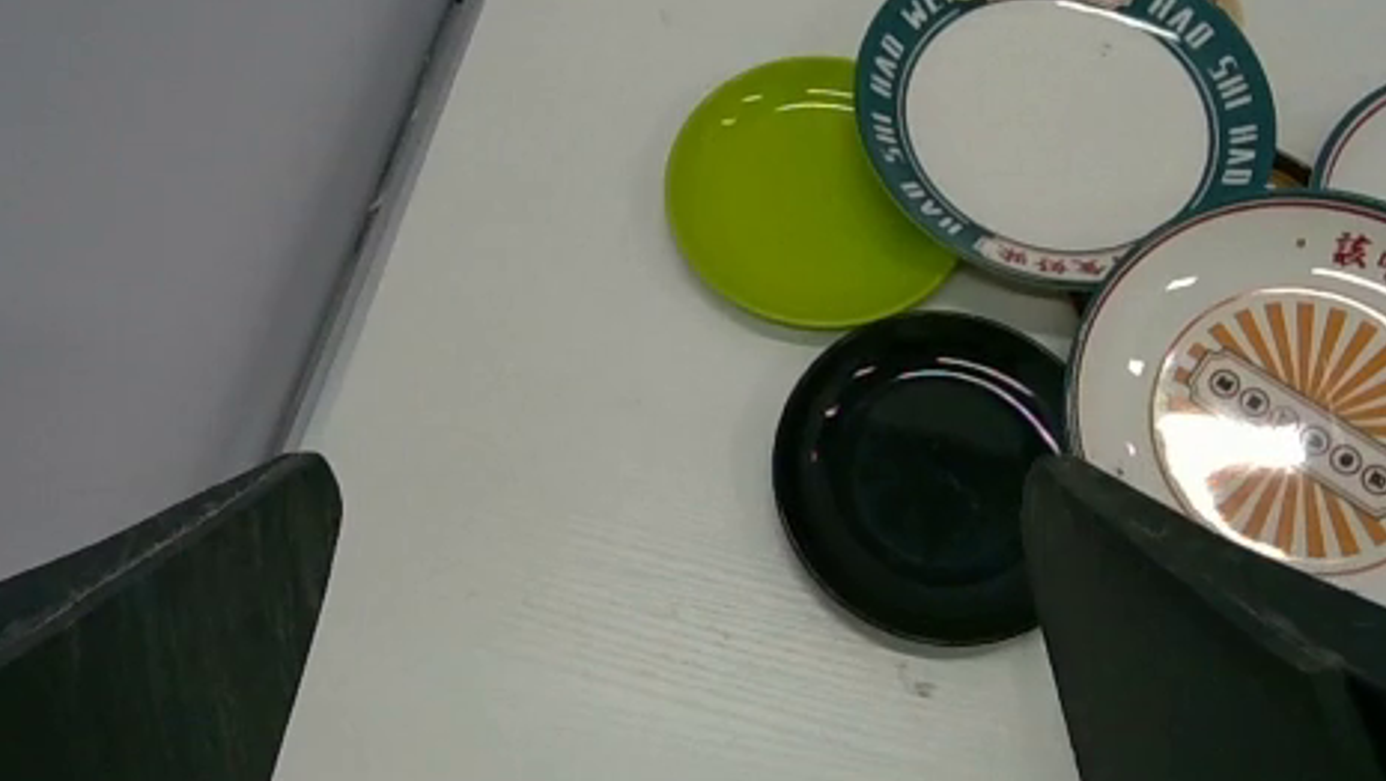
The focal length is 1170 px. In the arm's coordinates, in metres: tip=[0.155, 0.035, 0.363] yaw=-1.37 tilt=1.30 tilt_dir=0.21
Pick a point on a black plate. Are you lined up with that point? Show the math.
Black plate: pixel (910, 436)
Going straight down, the gripper lands at: (725, 736)
Error right in the picture ≈ 0.081 m
Error up in the picture ≈ 0.126 m
Picture right, in the arm's axes = (cos(yaw), sin(yaw)) = (cos(-1.37), sin(-1.37)) = (0.199, -0.980)
Picture up, in the arm's axes = (-sin(yaw), cos(yaw)) = (0.980, 0.199)
Move = error right × picture right + error up × picture up = 0.081 × (0.199, -0.980) + 0.126 × (0.980, 0.199) = (0.140, -0.054) m
Target = tip + move = (0.155, 0.035) + (0.140, -0.054) = (0.295, -0.019) m
Length of the move = √(0.140² + (-0.054)²) = 0.150 m
Lined up (within 0.02 m)? 0.150 ≥ 0.02, so no
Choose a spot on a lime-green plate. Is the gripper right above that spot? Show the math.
Lime-green plate: pixel (785, 222)
Going straight down, the gripper lands at: (725, 736)
Error right in the picture ≈ 0.027 m
Error up in the picture ≈ 0.237 m
Picture right, in the arm's axes = (cos(yaw), sin(yaw)) = (cos(-1.37), sin(-1.37)) = (0.199, -0.980)
Picture up, in the arm's axes = (-sin(yaw), cos(yaw)) = (0.980, 0.199)
Move = error right × picture right + error up × picture up = 0.027 × (0.199, -0.980) + 0.237 × (0.980, 0.199) = (0.238, 0.021) m
Target = tip + move = (0.155, 0.035) + (0.238, 0.021) = (0.393, 0.056) m
Length of the move = √(0.238² + 0.021²) = 0.239 m
Lined up (within 0.02 m)? 0.239 ≥ 0.02, so no
